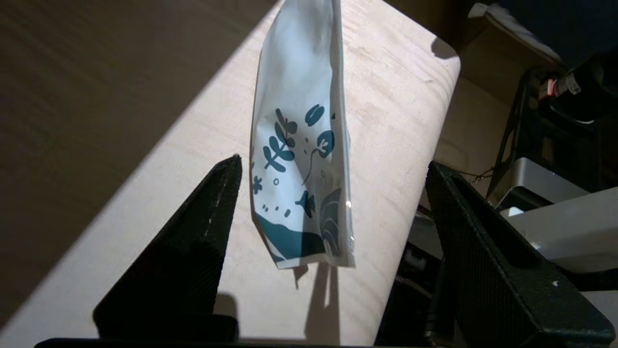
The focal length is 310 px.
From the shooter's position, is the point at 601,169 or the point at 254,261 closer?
the point at 254,261

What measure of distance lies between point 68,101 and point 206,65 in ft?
0.314

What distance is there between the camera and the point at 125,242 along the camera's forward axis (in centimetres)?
18.5

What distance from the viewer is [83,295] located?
0.169 m

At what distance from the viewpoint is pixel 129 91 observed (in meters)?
0.219

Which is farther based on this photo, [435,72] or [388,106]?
[435,72]

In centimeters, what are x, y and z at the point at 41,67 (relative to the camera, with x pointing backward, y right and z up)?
(-20.5, -17.7, 7.2)

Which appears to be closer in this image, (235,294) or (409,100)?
(235,294)

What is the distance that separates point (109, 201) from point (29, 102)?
8.1 centimetres

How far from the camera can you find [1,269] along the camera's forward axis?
0.161m

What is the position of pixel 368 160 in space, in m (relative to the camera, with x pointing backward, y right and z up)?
(-0.266, 0.048, 0.014)

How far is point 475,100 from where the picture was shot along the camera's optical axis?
4.897 feet

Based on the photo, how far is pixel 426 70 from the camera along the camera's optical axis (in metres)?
0.330

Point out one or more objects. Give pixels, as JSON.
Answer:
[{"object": "bag", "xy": [300, 159]}]

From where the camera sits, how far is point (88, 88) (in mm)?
210

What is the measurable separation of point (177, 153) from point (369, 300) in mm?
168

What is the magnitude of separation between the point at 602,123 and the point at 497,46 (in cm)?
93.0

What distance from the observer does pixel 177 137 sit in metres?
0.219
